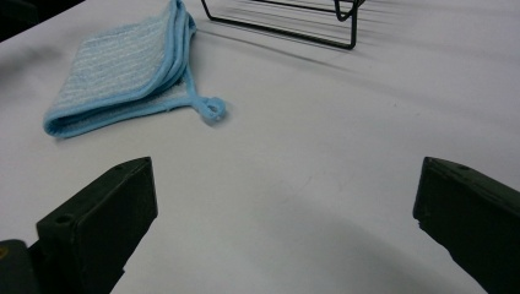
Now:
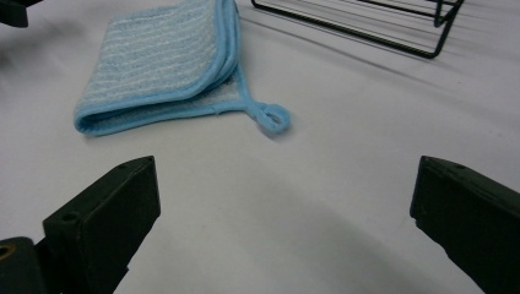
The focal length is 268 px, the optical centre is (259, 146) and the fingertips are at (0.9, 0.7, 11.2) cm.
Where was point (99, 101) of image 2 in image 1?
[65, 106]
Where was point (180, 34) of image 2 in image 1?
[140, 47]
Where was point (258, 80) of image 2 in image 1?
[205, 79]
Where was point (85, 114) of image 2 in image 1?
[52, 118]
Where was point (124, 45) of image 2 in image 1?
[92, 60]
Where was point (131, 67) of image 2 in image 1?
[97, 78]
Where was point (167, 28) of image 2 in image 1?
[129, 43]
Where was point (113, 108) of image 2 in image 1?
[76, 111]
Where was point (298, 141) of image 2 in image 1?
[233, 126]
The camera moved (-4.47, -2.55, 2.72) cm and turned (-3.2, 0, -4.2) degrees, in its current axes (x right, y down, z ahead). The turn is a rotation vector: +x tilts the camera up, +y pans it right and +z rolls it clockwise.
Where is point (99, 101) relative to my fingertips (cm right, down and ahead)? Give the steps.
Same point in image 1: (65, 106)
Lens distortion: small
With the camera's turn undone = (65, 106) rotated by (3.2, 0, 4.2) degrees = (67, 76)
Shift in x = 67 - 99 = -32 px
Pixels from centre = 67 - 259 = -192 px
Depth = (focal length * move right - pixels from centre * move ahead) / shift = (268 * (-4.47) - (-192) * 2.72) / (-32) = (-1197.96 - (-522.24)) / (-32) = -675.72 / (-32) = 21.1 cm
Right of the camera: about -12.7 cm
Down from the camera: about -3.7 cm
Offset = (right, down, depth) - fingertips = (-12.7, -3.7, 21.1) - (0.9, 0.7, 11.2) = (-13.6, -4.4, 9.9) cm
If I closed now, would that point be between the fingertips? no
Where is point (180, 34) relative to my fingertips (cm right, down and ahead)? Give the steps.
Same point in image 1: (140, 47)
Lens distortion: small
With the camera's turn undone = (140, 47) rotated by (3.2, 0, 4.2) degrees = (145, 21)
Shift in x = 145 - 180 = -35 px
Pixels from centre = 145 - 259 = -114 px
Depth = (focal length * move right - pixels from centre * move ahead) / shift = (268 * (-4.47) - (-114) * 2.72) / (-35) = (-1197.96 - (-310.08)) / (-35) = -887.88 / (-35) = 25.4 cm
Right of the camera = (x - centre x) * depth / focal length = (180 - 259) * 25.4 / 268 = -7.5 cm
Down from the camera = (y - centre y) * depth / focal length = (34 - 146) * 25.4 / 268 = -10.6 cm
Offset = (right, down, depth) - fingertips = (-7.5, -10.6, 25.4) - (0.9, 0.7, 11.2) = (-8.4, -11.3, 14.2) cm
If I closed now, would that point be between the fingertips? no
